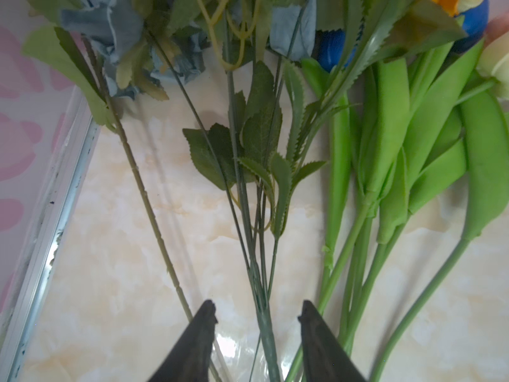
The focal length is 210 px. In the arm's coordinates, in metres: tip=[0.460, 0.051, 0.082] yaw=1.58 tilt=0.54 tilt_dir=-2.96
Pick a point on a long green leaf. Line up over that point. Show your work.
Long green leaf: pixel (490, 152)
Spot straight below the gripper: (260, 282)
Offset right in the image ≈ 0.140 m
Offset up in the image ≈ 0.075 m
Image right, in the arm's axes = (cos(yaw), sin(yaw)) = (cos(1.58), sin(1.58)) = (-0.009, 1.000)
Image up, in the arm's axes = (-sin(yaw), cos(yaw)) = (-1.000, -0.009)
Move = offset right × image right + offset up × image up = 0.140 × (-0.009, 1.000) + 0.075 × (-1.000, -0.009) = (-0.076, 0.139) m
Target = tip + move = (0.460, 0.051) + (-0.076, 0.139) = (0.384, 0.190) m
Length of the move = √((-0.076)² + 0.139²) = 0.158 m
Lined up before the move (within 0.02 m)? 0.158 ≥ 0.02, so no
